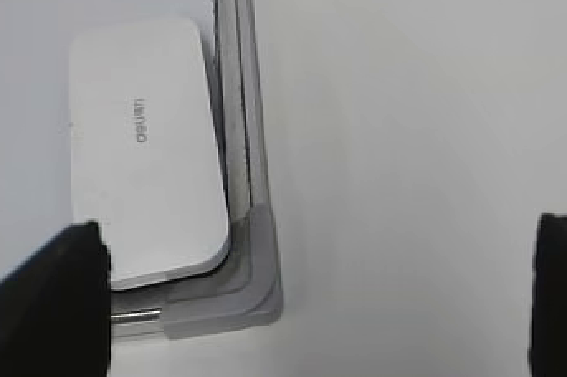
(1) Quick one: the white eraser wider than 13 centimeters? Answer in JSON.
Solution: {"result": false}
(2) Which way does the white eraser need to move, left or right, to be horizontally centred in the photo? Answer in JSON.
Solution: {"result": "right"}
